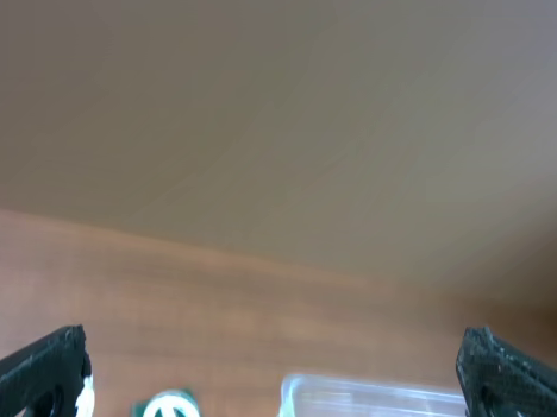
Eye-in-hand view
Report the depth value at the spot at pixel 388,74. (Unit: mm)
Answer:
538 mm
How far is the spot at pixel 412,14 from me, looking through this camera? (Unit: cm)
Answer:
50.0 cm
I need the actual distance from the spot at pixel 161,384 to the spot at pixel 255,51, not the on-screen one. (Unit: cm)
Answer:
42.3 cm
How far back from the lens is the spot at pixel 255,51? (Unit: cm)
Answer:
50.6 cm
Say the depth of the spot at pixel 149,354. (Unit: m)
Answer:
0.457 m
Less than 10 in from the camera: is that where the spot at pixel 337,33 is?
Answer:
No
